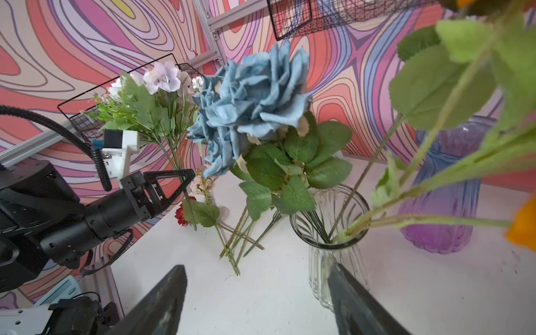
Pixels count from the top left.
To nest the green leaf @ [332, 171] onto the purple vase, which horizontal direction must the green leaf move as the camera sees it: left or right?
Right

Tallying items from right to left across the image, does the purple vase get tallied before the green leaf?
Yes

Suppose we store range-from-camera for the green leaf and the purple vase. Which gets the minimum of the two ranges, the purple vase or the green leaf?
The green leaf

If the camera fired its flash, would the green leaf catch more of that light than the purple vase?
Yes

